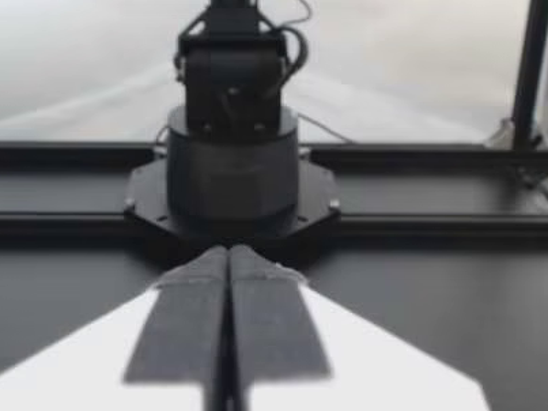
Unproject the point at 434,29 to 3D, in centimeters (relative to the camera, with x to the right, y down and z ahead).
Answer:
(17.0, -18.7, 93.6)

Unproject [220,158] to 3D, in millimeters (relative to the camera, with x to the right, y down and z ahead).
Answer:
(-41, -37, 678)

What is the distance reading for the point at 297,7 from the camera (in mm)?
931

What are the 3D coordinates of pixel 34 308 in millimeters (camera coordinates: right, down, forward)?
(-187, 80, 670)

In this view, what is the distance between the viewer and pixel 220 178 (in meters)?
0.686

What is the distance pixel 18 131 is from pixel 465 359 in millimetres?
598

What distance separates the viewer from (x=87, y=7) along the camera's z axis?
0.933 m

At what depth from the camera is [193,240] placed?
2.259 feet

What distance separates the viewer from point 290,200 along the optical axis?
28.78 inches

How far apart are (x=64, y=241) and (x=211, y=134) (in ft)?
0.599

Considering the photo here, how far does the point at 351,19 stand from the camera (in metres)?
0.935

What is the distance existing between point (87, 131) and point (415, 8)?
38.9 cm

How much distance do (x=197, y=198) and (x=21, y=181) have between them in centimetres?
25.2

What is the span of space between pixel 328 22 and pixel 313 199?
0.262 metres

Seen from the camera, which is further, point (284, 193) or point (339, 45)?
point (339, 45)

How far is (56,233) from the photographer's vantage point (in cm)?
76.3

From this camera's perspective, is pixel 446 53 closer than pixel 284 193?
No

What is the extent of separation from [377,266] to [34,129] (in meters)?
0.463

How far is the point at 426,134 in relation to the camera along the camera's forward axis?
38.80 inches

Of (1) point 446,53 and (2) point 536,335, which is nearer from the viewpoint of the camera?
(2) point 536,335

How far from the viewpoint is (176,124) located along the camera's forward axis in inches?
27.45
